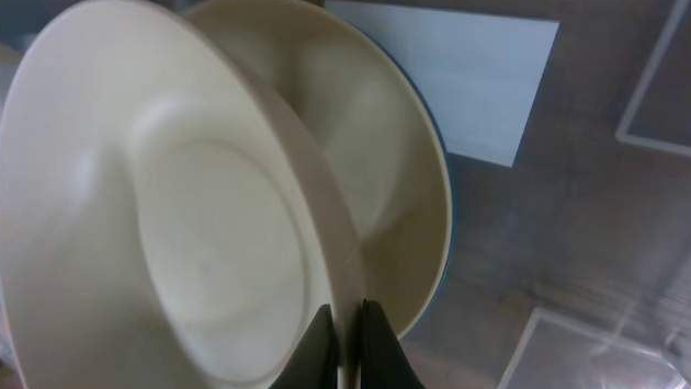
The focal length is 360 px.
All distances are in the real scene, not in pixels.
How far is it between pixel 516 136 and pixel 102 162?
0.210 meters

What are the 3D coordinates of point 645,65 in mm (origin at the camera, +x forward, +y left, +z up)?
(161, -135, 58)

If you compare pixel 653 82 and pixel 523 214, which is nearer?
pixel 653 82

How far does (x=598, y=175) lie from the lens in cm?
17.9

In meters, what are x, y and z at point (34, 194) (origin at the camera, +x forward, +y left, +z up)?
(0.168, 0.151, 0.000)

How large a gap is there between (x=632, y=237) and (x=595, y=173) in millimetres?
38

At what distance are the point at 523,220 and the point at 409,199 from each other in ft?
0.212

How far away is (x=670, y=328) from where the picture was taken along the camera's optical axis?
0.184m

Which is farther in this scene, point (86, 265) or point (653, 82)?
point (86, 265)

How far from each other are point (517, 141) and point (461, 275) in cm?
8.7

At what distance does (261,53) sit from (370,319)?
166 millimetres

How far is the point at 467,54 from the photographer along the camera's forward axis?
187 mm

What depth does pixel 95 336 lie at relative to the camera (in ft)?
0.590

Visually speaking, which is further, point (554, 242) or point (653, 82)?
point (554, 242)

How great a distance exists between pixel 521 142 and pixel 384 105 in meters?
0.075

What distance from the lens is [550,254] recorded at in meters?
0.197

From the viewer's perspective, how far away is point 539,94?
180 millimetres

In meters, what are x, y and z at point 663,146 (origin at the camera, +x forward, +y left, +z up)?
(0.166, -0.148, 0.022)

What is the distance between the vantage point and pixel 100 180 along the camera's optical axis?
0.573ft

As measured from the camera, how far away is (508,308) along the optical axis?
214 mm

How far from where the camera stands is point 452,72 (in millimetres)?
192
